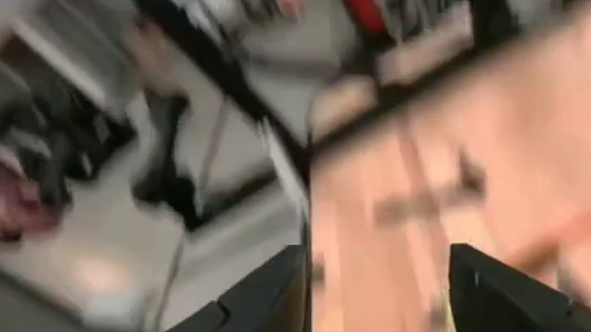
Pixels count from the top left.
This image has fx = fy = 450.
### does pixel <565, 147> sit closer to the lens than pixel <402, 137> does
yes

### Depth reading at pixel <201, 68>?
0.647 m

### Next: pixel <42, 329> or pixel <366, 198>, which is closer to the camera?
pixel <366, 198>

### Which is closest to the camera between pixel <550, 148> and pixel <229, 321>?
pixel <229, 321>

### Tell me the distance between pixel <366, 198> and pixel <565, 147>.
0.247 m

